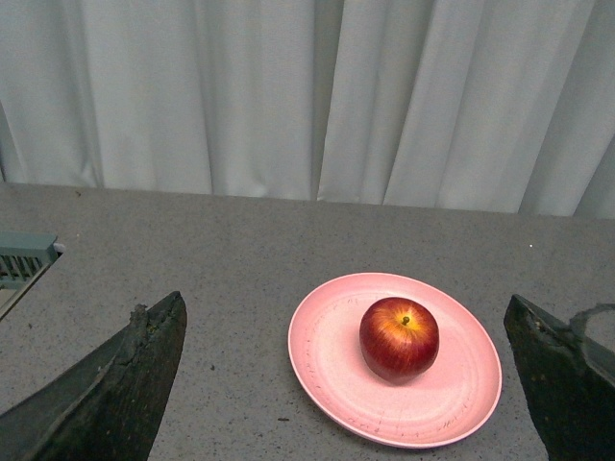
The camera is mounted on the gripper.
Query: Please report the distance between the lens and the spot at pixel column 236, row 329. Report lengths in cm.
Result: 45.3
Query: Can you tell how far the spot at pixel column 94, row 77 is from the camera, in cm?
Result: 61.4
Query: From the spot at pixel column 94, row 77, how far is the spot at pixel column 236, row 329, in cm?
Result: 47.8
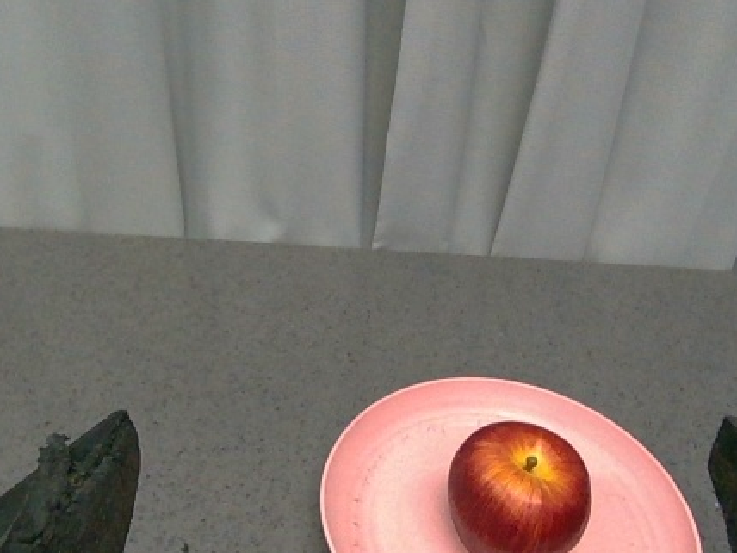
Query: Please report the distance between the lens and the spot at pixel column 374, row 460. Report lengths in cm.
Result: 45.2
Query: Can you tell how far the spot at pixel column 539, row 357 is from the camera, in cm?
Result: 58.7
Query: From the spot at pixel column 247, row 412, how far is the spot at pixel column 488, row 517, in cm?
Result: 21.0
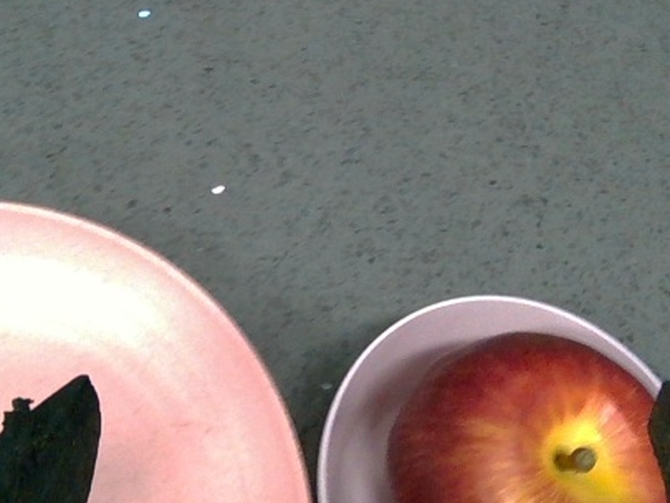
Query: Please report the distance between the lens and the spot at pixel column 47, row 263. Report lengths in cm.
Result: 21.9
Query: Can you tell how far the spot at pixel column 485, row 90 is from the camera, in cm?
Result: 33.7
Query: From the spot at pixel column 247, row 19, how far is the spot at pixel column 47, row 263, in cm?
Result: 17.2
